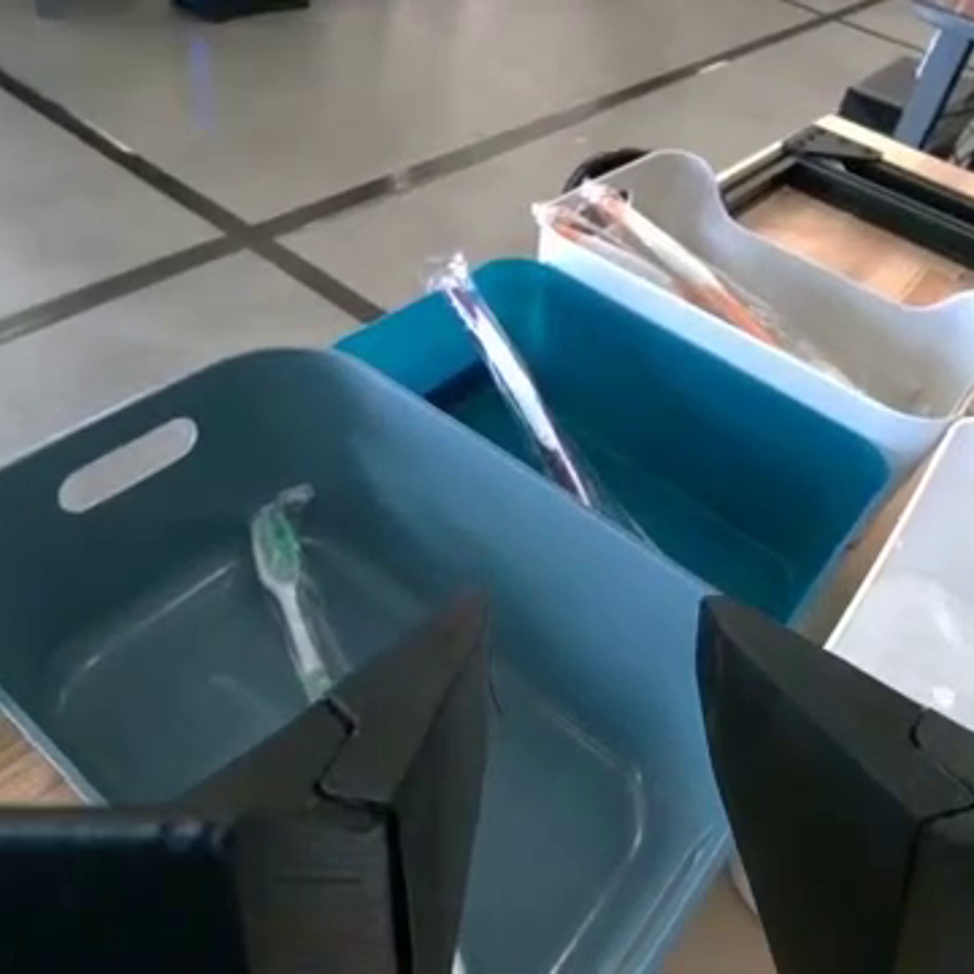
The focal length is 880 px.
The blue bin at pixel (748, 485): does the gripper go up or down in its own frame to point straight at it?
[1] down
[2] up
1
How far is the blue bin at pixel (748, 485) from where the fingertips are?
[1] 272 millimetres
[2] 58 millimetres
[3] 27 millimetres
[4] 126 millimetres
1
